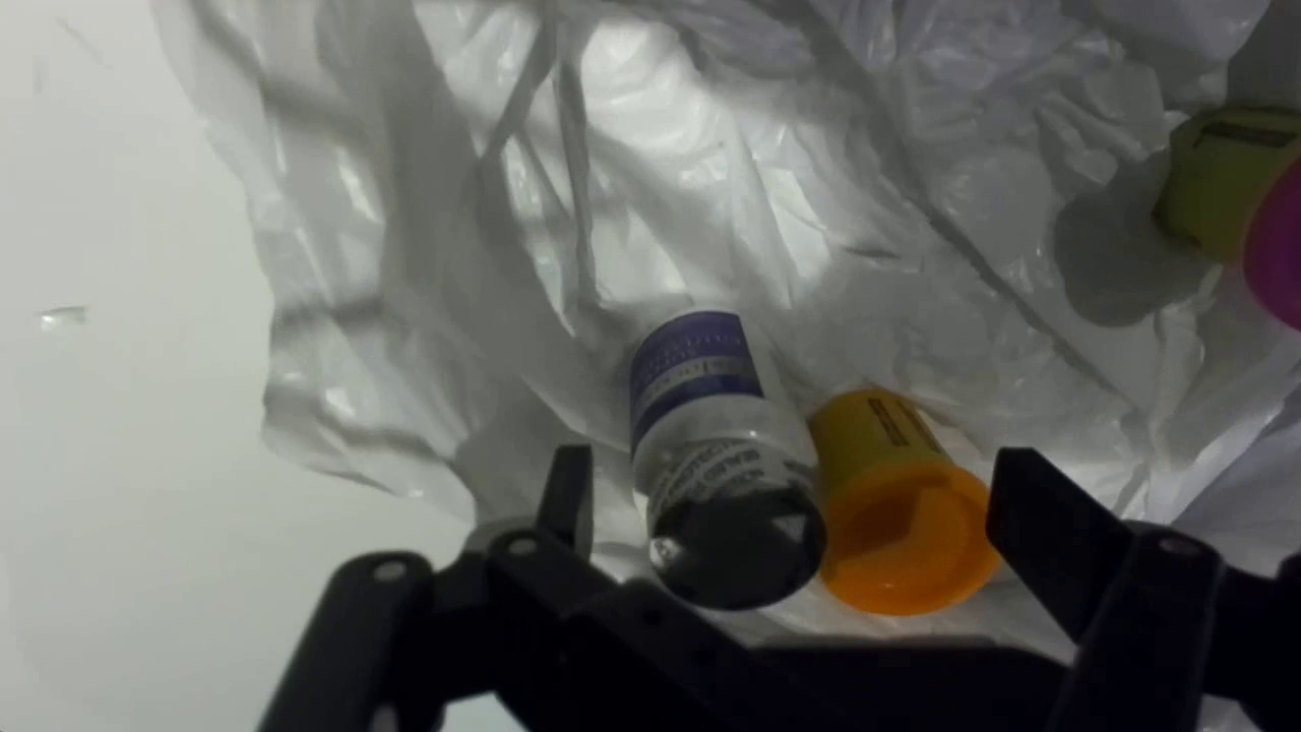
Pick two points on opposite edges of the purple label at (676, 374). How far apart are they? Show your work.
Actual size ≈ 3.4 cm
Edge pixels: (630, 395), (747, 344)
Apparent size = sqrt((747 - 630)^2 + (395 - 344)^2) = 128 px
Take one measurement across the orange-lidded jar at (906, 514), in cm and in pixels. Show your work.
Actual size ≈ 6.4 cm
Edge pixels: (898, 396), (913, 615)
Apparent size = sqrt((913 - 898)^2 + (615 - 396)^2) = 220 px
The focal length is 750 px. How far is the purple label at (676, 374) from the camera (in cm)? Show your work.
Distance = focal length * actual size / apparent size = 750 * 3.4 / 128 = 19.9 cm
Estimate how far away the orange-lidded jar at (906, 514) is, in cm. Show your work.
Distance = focal length * actual size / apparent size = 750 * 6.4 / 220 = 21.8 cm
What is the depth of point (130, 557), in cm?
27.3
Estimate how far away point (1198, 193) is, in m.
0.185
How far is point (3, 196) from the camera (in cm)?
20.8
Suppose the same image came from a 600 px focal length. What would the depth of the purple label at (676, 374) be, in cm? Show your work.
Distance = focal length * actual size / apparent size = 600 * 3.4 / 128 = 15.9 cm
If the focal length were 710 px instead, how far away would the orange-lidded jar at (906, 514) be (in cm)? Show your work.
Distance = focal length * actual size / apparent size = 710 * 6.4 / 220 = 20.7 cm
